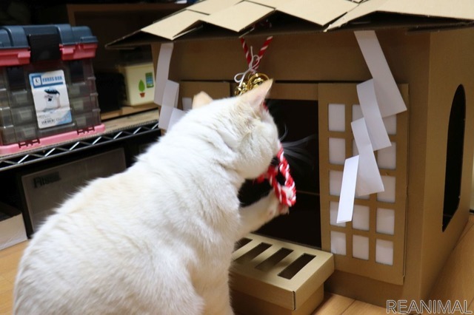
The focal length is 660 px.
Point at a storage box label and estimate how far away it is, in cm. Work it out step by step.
Location: (50, 98)
Edges: (45, 72), (55, 125)
Span in the image = √((55 − 45)² + (125 − 72)²) = 54 px
Physical span ≈ 9.9 cm
Distance = focal length × physical span / span in the image = 660 × 9.9 / 54 = 121.0 cm
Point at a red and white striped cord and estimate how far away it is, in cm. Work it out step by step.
Location: (283, 162)
Edges: (244, 39), (289, 206)
Span in the image = √((289 − 244)² + (206 − 39)²) = 173 px
Physical span ≈ 24.0 cm
Distance = focal length × physical span / span in the image = 660 × 24.0 / 173 = 91.6 cm
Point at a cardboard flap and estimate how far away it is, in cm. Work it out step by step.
Location: (175, 24)
Edges: (141, 30), (206, 15)
Span in the image = √((206 − 141)² + (30 − 15)²) = 67 px
Physical span ≈ 9.5 cm
Distance = focal length × physical span / span in the image = 660 × 9.5 / 67 = 93.6 cm
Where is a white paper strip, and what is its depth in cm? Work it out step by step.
Location: (380, 74)
Edges: (364, 30), (395, 113)
Span in the image = √((395 − 364)² + (113 − 30)²) = 89 px
Physical span ≈ 11.3 cm
Distance = focal length × physical span / span in the image = 660 × 11.3 / 89 = 83.8 cm
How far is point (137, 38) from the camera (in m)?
0.98
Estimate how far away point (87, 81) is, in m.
1.30
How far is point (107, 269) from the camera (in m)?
0.76
